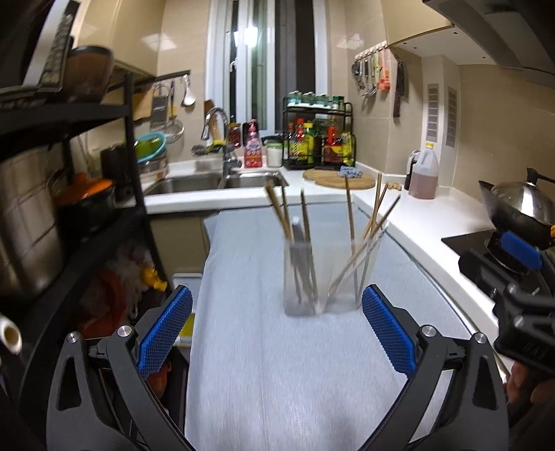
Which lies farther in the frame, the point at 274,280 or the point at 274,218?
the point at 274,218

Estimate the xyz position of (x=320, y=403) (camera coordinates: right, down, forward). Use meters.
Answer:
(0.054, 0.227, 0.199)

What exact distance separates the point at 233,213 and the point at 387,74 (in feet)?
2.975

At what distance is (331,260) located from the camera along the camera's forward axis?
301 millimetres

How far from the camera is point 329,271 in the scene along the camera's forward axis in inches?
12.19

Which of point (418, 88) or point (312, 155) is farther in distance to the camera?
point (312, 155)

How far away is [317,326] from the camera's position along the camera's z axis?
32.2 centimetres

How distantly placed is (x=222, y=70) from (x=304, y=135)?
2.297 feet

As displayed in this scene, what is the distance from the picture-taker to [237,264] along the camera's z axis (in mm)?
476

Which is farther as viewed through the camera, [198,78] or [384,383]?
[198,78]

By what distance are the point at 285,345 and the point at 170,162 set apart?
48.83 inches

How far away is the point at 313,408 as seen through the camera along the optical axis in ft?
0.637

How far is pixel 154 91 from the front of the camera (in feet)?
3.070

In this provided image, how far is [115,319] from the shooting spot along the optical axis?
48.4 centimetres

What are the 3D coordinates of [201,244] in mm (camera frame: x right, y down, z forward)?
(-304, 73, 802)

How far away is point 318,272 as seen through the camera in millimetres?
307

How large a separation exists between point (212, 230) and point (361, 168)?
0.841 meters

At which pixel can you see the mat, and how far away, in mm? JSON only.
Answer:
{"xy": [277, 381], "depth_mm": 233}
